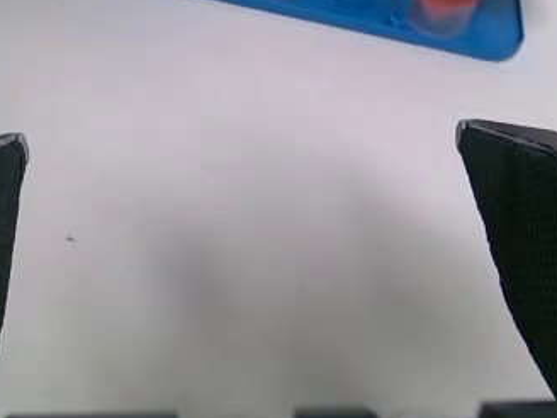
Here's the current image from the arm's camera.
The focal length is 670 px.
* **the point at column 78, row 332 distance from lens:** 18.1 centimeters.
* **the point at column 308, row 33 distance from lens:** 27.0 centimeters.
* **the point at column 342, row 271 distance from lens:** 20.7 centimeters.
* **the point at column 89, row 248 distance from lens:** 19.6 centimeters.
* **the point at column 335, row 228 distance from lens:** 21.6 centimeters.
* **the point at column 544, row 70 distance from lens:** 27.7 centimeters.
